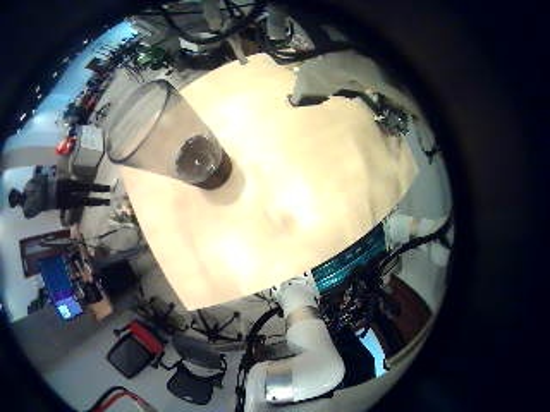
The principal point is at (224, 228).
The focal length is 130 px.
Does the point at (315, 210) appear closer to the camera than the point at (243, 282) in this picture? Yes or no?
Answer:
yes
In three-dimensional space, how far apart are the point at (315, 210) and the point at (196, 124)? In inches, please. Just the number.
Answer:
12.5
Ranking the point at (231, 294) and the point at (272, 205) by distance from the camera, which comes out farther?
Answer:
point at (231, 294)
